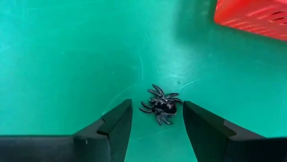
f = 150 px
Give the depth of the black spider near (160, 106) relative to the camera.
(1) 23.5 cm
(2) 2.3 cm
(3) 10.9 cm
(4) 5.0 cm
(3)
